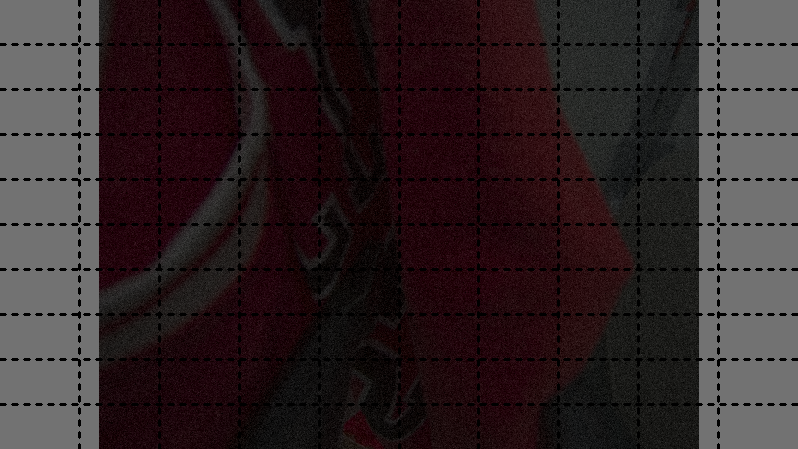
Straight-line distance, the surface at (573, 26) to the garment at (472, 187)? The surface at (573, 26) and the garment at (472, 187) sit about 671 millimetres from each other.
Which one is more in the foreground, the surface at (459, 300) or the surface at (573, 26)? In the depth comparison of the surface at (459, 300) and the surface at (573, 26), the closer one is the surface at (459, 300).
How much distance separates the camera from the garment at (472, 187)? Looking through the camera, the garment at (472, 187) is about 58 millimetres away.
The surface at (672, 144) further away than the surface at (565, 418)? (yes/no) Yes.
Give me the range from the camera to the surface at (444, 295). The distance from the camera to the surface at (444, 295) comes out to 63 millimetres.
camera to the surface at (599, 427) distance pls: From where the picture was taken, the surface at (599, 427) is about 55 millimetres away.
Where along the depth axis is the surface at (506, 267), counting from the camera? The estimated depth of the surface at (506, 267) from the camera is 59 millimetres.
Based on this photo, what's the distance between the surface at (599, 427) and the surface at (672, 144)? The segment joining the surface at (599, 427) and the surface at (672, 144) has a length of 770 millimetres.
